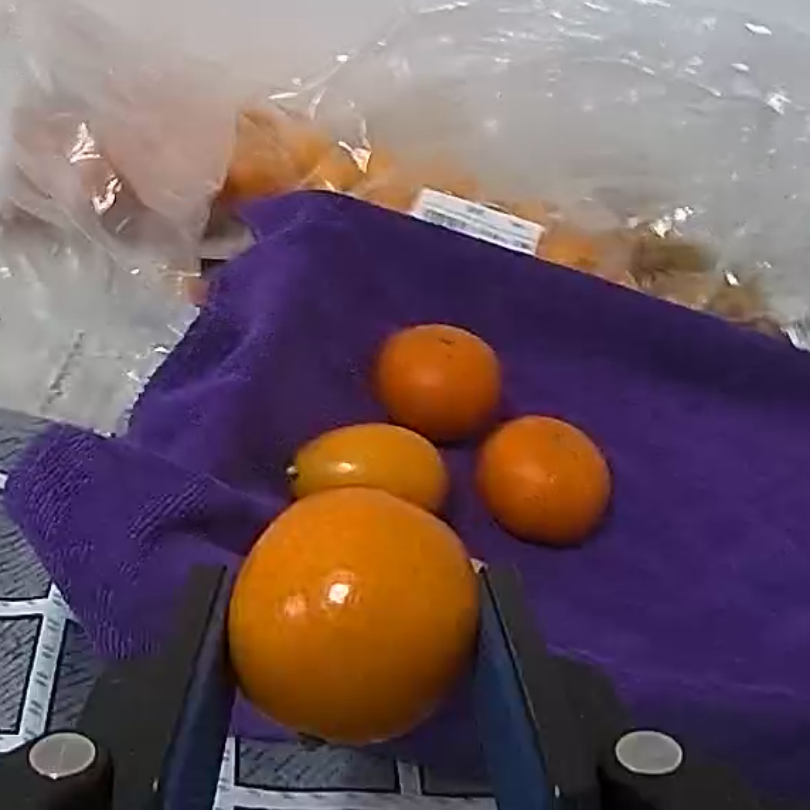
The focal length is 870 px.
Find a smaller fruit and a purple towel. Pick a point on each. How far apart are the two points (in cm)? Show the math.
Smaller fruit: pixel (368, 455), depth: about 23.0 cm
Purple towel: pixel (738, 601), depth: about 25.4 cm
Difference in the image plane: about 13.1 cm
Depth difference = 25.4 - 23.0 = 2.4 cm
Distance = sqrt(difference in the image plane^2 + depth difference^2) = sqrt(13.1^2 + 2.4^2) = 13.3 cm
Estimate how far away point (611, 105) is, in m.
0.407
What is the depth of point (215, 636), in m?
0.098
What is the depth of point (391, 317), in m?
0.327
